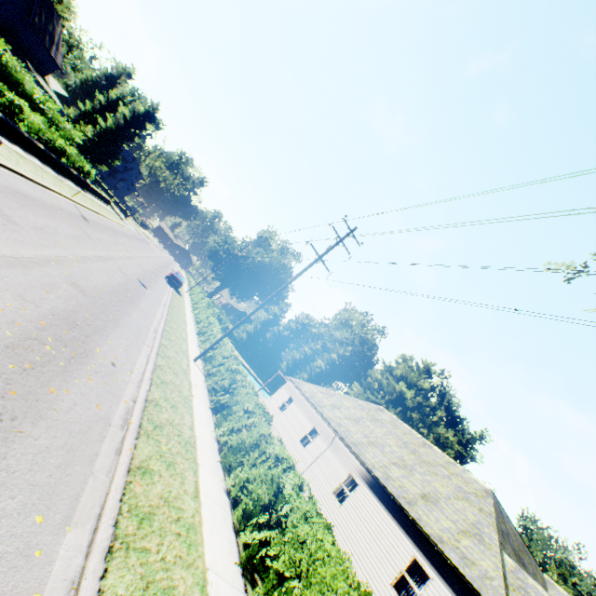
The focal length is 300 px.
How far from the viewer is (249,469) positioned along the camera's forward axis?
25.7 ft

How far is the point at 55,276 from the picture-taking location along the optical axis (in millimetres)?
8539

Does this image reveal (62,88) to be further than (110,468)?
Yes

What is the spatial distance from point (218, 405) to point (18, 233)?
8.46 m

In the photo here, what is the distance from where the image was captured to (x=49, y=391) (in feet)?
16.4

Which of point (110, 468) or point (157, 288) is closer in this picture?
point (110, 468)

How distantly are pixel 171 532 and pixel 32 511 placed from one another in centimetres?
229

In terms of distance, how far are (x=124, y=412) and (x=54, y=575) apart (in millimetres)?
3663

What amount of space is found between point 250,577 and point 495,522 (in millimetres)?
14142

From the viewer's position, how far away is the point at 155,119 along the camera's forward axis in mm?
48844

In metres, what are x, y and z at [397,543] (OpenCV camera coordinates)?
(4.28, 10.60, 12.87)

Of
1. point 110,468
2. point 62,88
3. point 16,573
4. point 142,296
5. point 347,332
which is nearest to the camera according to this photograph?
point 16,573

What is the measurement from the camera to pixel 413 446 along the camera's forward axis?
19.8m

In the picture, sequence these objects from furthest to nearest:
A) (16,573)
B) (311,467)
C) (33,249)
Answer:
(311,467), (33,249), (16,573)

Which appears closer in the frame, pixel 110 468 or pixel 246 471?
pixel 110 468

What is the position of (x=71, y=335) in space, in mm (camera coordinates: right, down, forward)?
(-5258, 875, 6910)

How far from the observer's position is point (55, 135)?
19891mm

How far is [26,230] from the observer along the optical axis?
30.0ft

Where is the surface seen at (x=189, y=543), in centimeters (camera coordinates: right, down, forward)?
(-185, 418, 507)

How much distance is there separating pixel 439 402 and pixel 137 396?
78123mm

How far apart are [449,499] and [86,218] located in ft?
86.6

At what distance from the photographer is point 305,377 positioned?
186 feet

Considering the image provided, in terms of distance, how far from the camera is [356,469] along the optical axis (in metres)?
16.8
